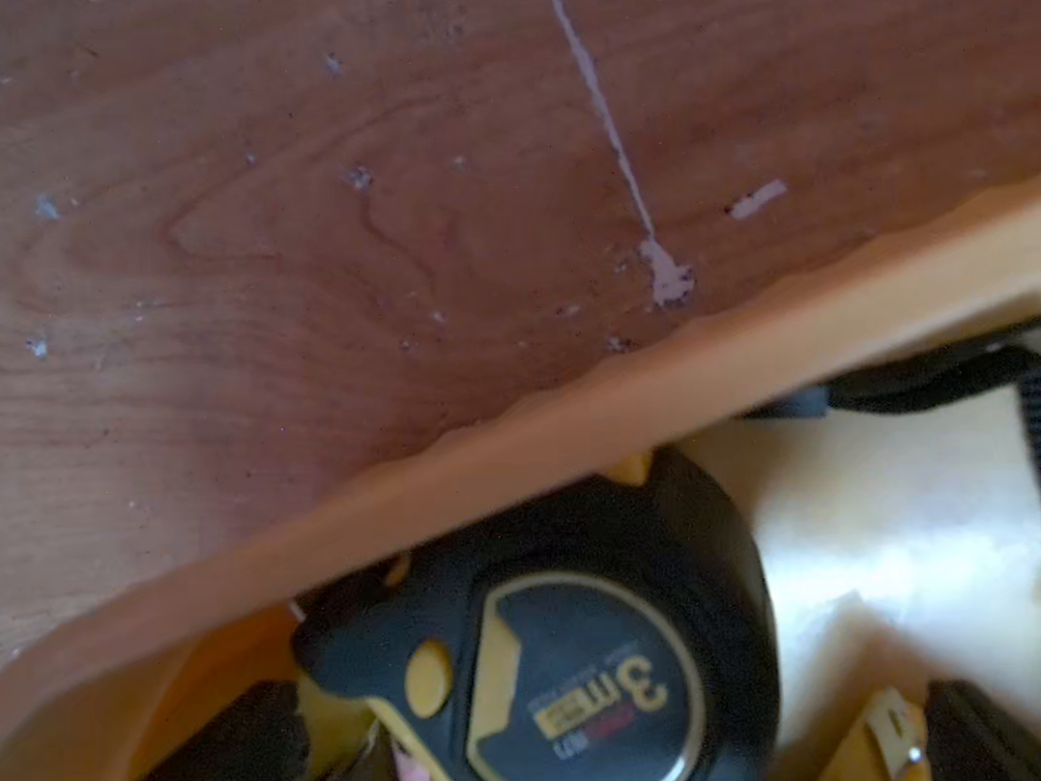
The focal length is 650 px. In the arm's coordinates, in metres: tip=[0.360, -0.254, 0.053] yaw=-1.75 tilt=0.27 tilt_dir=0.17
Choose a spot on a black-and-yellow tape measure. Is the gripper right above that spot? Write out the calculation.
Black-and-yellow tape measure: at (594, 683)
Where the gripper would land: (595, 714)
Error right in the picture: about 0.001 m
Error up in the picture: about 0.008 m
Picture right, in the arm's axes = (cos(yaw), sin(yaw)) = (cos(-1.75), sin(-1.75)) = (-0.178, -0.984)
Picture up, in the arm's axes = (-sin(yaw), cos(yaw)) = (0.984, -0.178)
Move = error right * picture right + error up * picture up = 0.001 * (-0.178, -0.984) + 0.008 * (0.984, -0.178) = (0.008, -0.002) m
New position = tip + move = (0.360, -0.254) + (0.008, -0.002) = (0.368, -0.256) m
Distance to move = sqrt(0.008^2 + (-0.002)^2) = 0.008 m
Lined up (within 0.02 m)? 0.008 < 0.02, so yes
